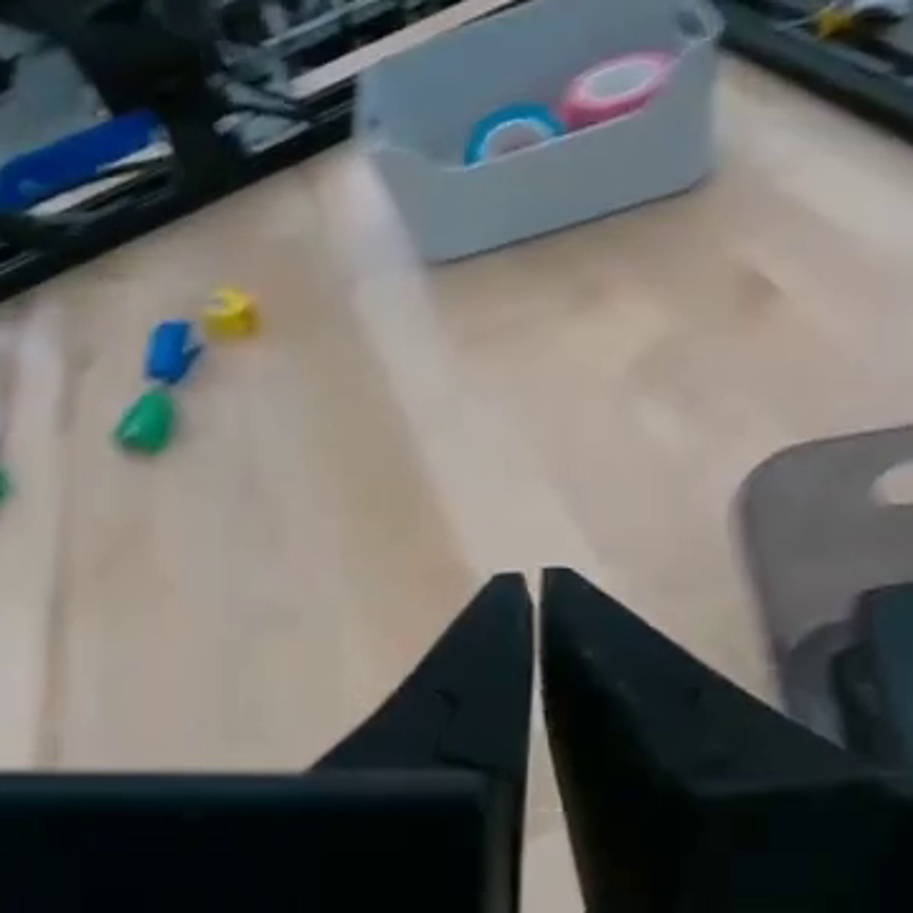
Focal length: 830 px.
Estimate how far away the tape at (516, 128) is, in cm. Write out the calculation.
Real size: about 5.1 cm
Edges: (466, 144), (551, 115)
Apparent size = sqrt((551 - 466)^2 + (144 - 115)^2) = 90 px
Depth = focal length * real size / apparent size = 830 * 5.1 / 90 = 47.0 cm
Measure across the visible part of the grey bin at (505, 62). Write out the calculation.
Real size: about 18.2 cm
Edges: (376, 167), (715, 62)
Apparent size = sqrt((715 - 376)^2 + (167 - 62)^2) = 355 px
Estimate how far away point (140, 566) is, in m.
0.396
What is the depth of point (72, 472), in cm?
46.7
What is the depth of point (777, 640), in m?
0.252
